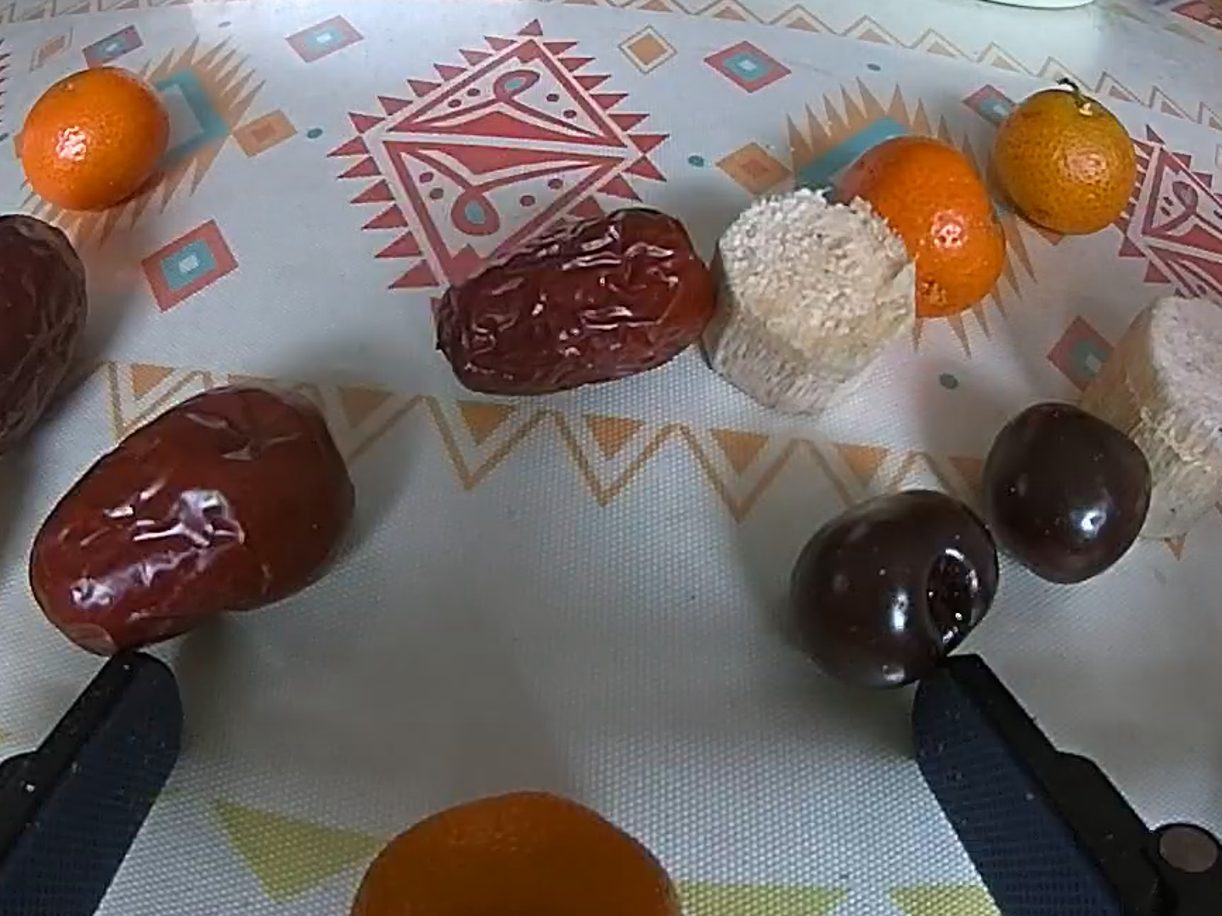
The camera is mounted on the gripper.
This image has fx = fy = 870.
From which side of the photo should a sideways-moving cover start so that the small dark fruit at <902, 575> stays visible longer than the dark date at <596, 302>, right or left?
Left
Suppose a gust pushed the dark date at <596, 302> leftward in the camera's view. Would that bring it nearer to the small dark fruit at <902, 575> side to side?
No
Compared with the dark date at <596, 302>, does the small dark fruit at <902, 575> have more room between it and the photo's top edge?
Yes
